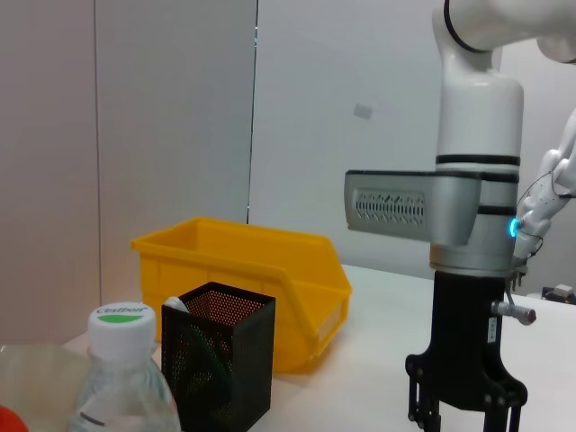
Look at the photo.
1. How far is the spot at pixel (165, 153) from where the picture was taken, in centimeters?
73.6 centimeters.
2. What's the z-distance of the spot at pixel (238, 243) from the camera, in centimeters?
68.2 centimeters.
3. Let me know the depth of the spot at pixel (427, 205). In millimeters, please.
371 millimeters.
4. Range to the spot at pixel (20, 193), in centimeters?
52.4 centimeters.
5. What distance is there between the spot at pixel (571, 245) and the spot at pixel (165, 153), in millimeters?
2441 millimeters.
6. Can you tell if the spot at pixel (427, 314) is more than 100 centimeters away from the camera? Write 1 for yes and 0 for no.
0
